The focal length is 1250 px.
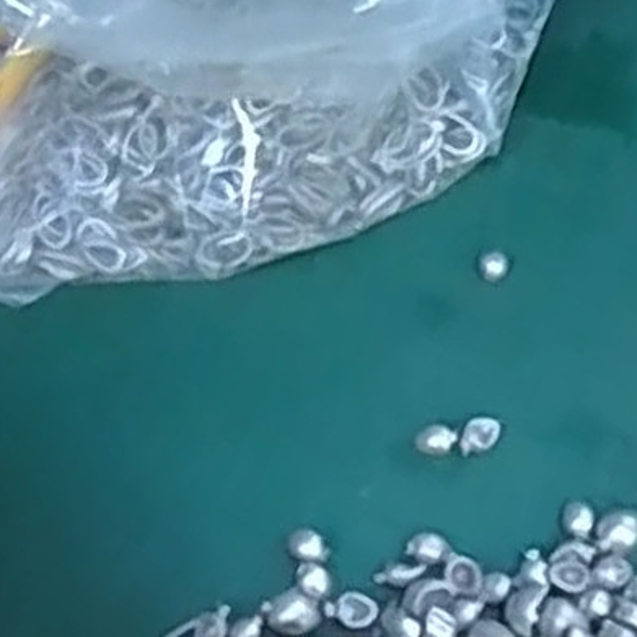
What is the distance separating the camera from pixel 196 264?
0.331 m

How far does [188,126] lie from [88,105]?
0.099 feet

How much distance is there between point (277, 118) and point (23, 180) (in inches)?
2.76

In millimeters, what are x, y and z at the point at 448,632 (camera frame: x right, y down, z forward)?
(29, 70, 291)

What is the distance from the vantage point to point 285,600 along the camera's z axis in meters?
0.299

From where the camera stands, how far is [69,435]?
12.68 inches

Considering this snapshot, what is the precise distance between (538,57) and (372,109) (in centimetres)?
6.2

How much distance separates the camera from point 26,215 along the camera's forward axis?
1.079ft

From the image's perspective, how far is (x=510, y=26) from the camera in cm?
34.4

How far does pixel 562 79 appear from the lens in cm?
35.2

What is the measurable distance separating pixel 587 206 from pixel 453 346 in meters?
0.056

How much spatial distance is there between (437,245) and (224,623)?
4.28 inches

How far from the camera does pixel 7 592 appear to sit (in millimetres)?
308

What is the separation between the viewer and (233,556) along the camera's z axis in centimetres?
30.6

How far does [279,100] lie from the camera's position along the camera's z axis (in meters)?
0.324

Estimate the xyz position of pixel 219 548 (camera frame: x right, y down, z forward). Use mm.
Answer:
(-24, 54, 307)

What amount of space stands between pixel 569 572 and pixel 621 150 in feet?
0.386

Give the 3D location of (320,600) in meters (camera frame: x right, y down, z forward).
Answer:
(0.000, 0.064, 0.299)
